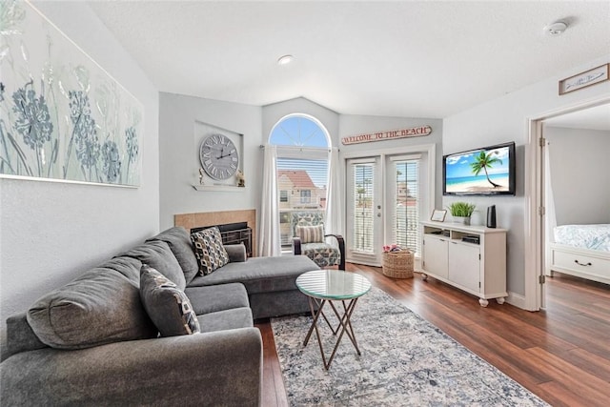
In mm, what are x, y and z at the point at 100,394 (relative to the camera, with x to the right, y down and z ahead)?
(-679, 634, 906)

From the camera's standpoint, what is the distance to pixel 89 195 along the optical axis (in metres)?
1.66

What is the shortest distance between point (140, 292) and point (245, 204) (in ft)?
9.91

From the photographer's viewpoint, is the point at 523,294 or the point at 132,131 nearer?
the point at 132,131

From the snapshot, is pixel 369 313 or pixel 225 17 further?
pixel 369 313

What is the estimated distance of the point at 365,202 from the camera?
4.66 metres

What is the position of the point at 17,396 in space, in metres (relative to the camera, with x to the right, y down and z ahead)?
(-0.90, 0.60, 0.85)

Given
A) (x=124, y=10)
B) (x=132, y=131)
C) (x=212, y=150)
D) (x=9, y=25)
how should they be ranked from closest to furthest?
1. (x=9, y=25)
2. (x=124, y=10)
3. (x=132, y=131)
4. (x=212, y=150)

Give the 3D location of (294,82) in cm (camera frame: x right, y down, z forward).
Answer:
(-15, -161, 363)

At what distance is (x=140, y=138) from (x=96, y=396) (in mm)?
2205

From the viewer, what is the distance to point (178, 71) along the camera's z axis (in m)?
2.78

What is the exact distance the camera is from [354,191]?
15.6 feet

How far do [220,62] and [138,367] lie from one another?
8.88 feet

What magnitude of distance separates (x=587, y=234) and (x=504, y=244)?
171 cm

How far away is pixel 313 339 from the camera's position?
225 cm

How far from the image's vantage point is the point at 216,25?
214 cm

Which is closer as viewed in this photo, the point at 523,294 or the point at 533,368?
the point at 533,368

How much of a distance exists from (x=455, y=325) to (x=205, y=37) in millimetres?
3328

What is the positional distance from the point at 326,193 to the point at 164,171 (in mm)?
2568

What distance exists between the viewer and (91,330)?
0.98 m

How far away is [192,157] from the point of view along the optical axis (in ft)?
11.7

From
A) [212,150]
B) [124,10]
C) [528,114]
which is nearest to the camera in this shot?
[124,10]

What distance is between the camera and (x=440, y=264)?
3518 mm
